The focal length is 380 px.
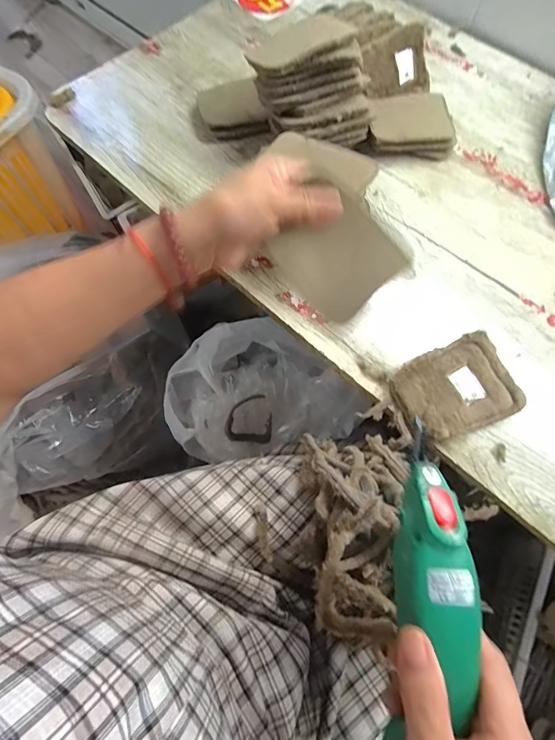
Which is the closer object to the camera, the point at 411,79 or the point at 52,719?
the point at 52,719

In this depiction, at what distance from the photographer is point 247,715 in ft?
0.987

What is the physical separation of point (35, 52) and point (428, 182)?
2.001 m

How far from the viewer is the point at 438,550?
212mm

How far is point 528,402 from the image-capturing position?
405mm

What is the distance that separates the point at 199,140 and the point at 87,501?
49.1cm

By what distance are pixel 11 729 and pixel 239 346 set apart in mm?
637

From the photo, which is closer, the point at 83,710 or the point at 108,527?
the point at 83,710

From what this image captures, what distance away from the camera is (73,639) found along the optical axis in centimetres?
18.7

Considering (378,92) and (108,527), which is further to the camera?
(378,92)

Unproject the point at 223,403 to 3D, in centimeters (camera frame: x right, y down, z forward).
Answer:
(-9.6, 6.1, 67.6)

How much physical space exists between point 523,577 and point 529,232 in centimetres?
64.1

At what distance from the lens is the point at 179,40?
624 millimetres

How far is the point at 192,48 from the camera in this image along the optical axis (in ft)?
2.002

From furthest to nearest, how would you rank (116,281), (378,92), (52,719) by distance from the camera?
(378,92), (116,281), (52,719)

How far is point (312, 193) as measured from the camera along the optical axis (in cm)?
29.0

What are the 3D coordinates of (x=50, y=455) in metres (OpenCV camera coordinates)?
(-0.431, 0.161, 0.718)

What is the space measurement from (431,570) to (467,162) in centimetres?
55.3

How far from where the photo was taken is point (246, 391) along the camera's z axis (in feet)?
2.263

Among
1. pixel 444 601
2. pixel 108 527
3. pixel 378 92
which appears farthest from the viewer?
pixel 378 92

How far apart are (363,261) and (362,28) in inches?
17.71

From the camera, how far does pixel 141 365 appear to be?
72.9 cm

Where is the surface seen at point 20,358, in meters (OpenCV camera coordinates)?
(-0.186, -0.008, 0.273)
